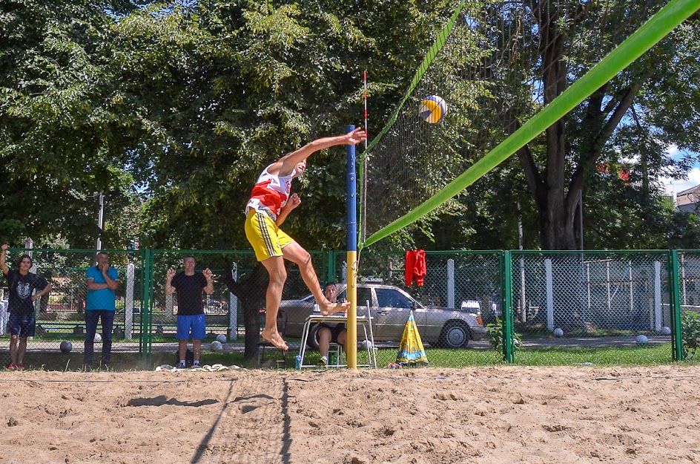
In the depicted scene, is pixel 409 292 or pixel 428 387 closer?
pixel 428 387

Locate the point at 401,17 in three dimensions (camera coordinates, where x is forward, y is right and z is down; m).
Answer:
(10.59, 0.85, -3.52)

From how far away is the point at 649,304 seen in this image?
36.5ft

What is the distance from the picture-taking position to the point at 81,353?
11047mm

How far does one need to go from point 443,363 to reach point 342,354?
148 cm

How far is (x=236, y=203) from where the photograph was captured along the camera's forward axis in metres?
10.5

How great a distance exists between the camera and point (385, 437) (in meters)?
4.58

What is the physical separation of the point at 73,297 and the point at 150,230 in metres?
3.22

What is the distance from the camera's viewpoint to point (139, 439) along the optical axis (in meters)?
4.75

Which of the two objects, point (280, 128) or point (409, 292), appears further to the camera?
point (409, 292)

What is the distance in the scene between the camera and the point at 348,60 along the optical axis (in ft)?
33.6

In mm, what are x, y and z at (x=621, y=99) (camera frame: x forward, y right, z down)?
(18656, 7836, -3838)

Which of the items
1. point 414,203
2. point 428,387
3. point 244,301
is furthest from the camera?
point 244,301

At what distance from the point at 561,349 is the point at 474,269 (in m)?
2.10

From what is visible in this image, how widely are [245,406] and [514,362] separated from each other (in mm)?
5063

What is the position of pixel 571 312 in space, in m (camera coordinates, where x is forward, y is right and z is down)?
(10.94, 3.75, 1.36)

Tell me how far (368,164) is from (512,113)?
2.40 metres

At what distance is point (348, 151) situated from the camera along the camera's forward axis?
793cm

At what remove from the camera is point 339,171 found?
10.1 meters

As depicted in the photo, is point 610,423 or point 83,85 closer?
point 610,423

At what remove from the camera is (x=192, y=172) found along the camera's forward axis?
9.65 m

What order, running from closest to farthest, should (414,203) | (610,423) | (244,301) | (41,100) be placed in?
(610,423), (414,203), (41,100), (244,301)

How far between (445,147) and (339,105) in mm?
3012
